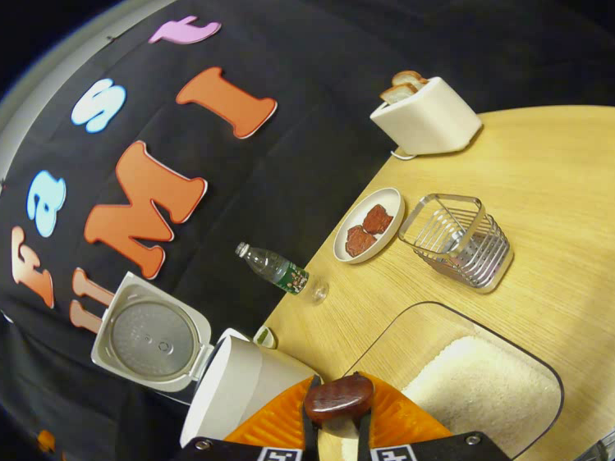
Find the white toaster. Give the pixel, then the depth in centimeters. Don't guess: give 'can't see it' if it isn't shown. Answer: (426, 114), 40.8 cm
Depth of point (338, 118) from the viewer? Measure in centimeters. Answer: Looks like 72.4 cm.
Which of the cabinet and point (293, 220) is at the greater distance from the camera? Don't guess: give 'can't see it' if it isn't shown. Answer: can't see it
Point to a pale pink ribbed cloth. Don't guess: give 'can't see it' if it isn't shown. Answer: can't see it
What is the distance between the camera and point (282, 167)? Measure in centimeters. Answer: I'd estimate 72.8 cm.
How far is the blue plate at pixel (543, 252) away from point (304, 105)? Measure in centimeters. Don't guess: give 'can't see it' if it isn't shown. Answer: can't see it
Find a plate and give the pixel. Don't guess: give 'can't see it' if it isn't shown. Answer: (369, 224)
